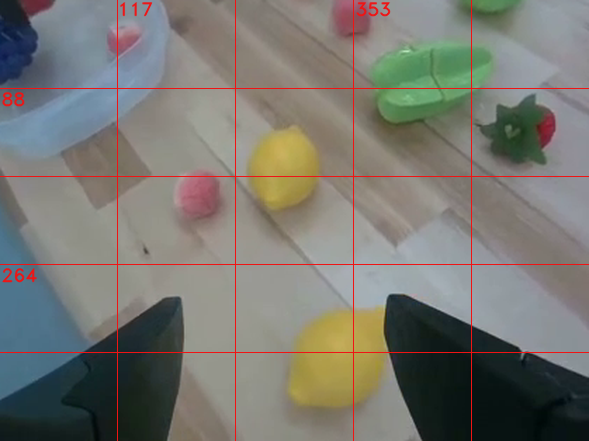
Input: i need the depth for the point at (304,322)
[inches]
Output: 10.2 inches
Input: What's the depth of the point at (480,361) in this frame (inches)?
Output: 2.9 inches
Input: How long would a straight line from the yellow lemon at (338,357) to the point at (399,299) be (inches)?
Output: 4.7 inches
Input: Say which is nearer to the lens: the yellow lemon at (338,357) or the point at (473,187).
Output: the yellow lemon at (338,357)
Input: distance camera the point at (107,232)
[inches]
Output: 11.5 inches
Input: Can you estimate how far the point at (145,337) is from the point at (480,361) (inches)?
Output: 2.2 inches
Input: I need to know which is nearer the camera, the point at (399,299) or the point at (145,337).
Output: the point at (145,337)
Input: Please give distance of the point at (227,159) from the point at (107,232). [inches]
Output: 3.7 inches
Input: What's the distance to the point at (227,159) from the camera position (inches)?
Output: 12.4 inches
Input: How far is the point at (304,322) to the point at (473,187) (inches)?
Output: 5.2 inches
